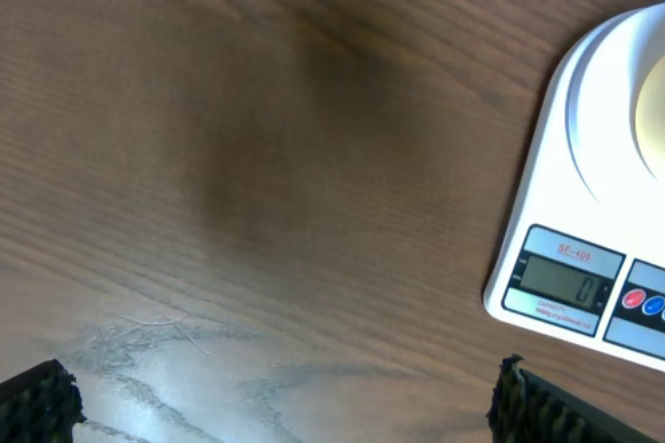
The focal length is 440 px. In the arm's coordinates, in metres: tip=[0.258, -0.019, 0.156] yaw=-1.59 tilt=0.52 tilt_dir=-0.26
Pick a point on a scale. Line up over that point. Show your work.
Scale: at (600, 280)
Spot straight below the gripper: (248, 309)
Error right in the picture ≈ 0.215 m
Error up in the picture ≈ 0.019 m
Picture right, in the arm's axes = (cos(yaw), sin(yaw)) = (cos(-1.59), sin(-1.59)) = (-0.019, -1.000)
Picture up, in the arm's axes = (-sin(yaw), cos(yaw)) = (1.000, -0.019)
Move = error right × picture right + error up × picture up = 0.215 × (-0.019, -1.000) + 0.019 × (1.000, -0.019) = (0.015, -0.215) m
New position = tip + move = (0.258, -0.019) + (0.015, -0.215) = (0.273, -0.234) m
Distance to move = √(0.015² + (-0.215)²) = 0.216 m
Lined up before the move (within 0.02 m)? 0.216 ≥ 0.02, so no
